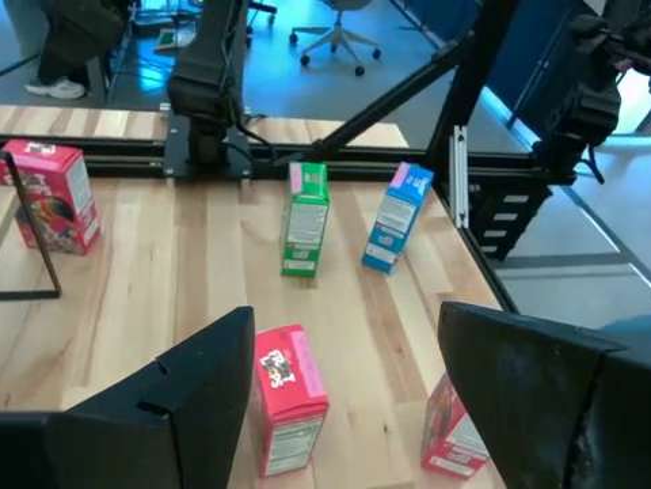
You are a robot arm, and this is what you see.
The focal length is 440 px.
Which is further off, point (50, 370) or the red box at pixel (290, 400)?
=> point (50, 370)
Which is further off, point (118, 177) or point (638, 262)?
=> point (638, 262)
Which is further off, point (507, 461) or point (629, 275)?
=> point (629, 275)
